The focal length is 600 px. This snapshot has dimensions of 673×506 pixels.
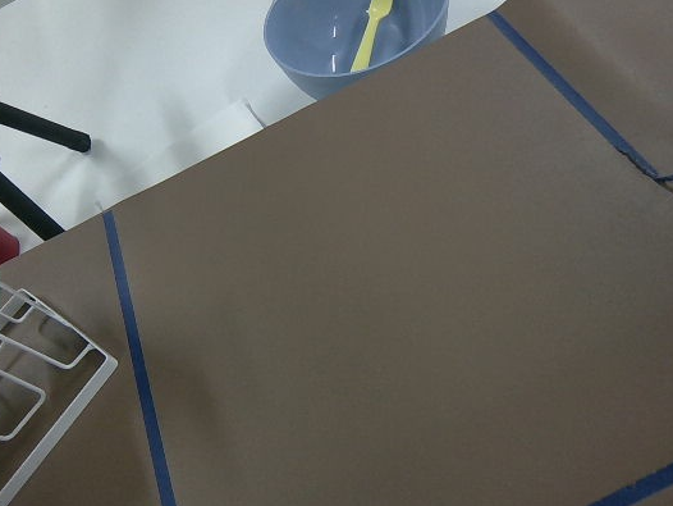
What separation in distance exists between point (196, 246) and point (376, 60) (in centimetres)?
30.4

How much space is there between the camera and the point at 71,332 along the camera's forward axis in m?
0.489

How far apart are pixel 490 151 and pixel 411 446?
0.770ft

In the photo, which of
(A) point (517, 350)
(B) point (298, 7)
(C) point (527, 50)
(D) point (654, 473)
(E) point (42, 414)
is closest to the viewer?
(D) point (654, 473)

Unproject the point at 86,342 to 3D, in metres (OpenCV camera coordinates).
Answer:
(-0.200, 0.072, 0.478)

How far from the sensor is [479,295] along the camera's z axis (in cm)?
41.0

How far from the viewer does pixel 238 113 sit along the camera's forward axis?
2.368 ft

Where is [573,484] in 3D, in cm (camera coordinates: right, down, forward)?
(13.6, 13.3, 33.6)

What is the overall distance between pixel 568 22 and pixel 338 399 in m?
0.371

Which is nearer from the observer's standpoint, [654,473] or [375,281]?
[654,473]

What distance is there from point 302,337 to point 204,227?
0.474 ft

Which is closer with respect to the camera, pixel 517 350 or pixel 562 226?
pixel 517 350

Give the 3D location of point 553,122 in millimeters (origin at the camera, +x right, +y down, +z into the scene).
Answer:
(170, -102, 464)

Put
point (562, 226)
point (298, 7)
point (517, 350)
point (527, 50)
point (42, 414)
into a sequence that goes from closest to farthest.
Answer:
1. point (517, 350)
2. point (562, 226)
3. point (42, 414)
4. point (527, 50)
5. point (298, 7)

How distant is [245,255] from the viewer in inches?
19.06

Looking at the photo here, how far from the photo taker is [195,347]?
454 mm

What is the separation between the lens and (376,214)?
1.535 ft

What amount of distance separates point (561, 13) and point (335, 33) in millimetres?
254

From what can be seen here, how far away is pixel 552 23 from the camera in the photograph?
51.2 cm

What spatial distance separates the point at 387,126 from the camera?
1.673 ft

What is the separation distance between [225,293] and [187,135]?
0.325 meters

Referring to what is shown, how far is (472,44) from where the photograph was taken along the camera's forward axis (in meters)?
0.528

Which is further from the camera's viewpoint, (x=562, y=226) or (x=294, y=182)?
(x=294, y=182)
